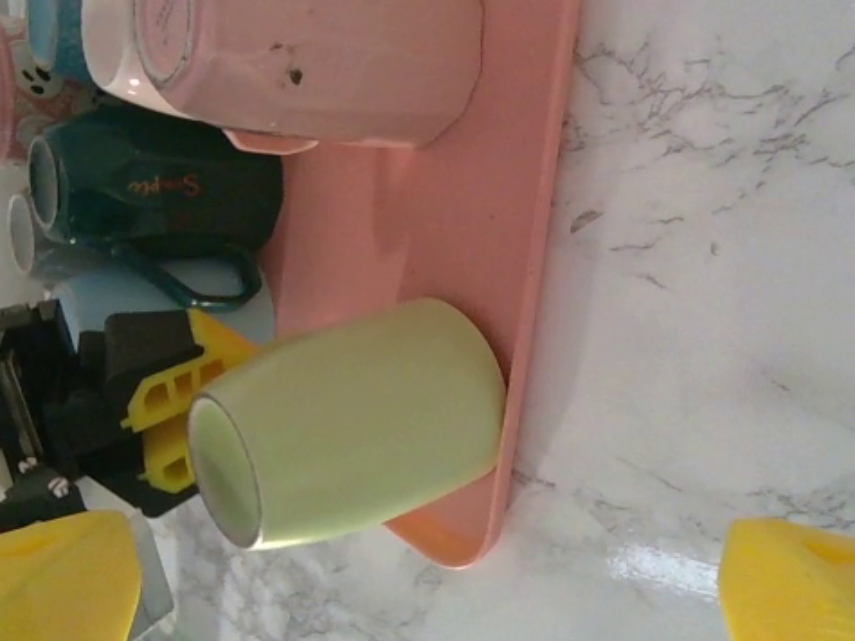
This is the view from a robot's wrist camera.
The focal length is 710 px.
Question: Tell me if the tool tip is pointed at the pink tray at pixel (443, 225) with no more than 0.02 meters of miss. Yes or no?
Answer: No

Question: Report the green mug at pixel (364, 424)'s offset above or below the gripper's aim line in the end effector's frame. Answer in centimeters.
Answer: You'd move 7.8 centimeters down.

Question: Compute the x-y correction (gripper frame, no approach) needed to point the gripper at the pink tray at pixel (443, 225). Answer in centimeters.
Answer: Go 0.5 centimeters right and 3.6 centimeters down.

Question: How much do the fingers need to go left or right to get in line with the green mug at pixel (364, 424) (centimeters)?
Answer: Estimate: 2.3 centimeters left.

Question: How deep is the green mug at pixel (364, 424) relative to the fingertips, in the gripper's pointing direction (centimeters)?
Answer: 13.4 centimeters or so.

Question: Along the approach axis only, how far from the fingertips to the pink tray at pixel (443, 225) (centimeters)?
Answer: About 21.7 centimeters, forward only.

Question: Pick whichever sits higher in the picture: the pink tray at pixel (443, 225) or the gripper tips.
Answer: In the picture, the pink tray at pixel (443, 225) appears higher than the gripper tips.

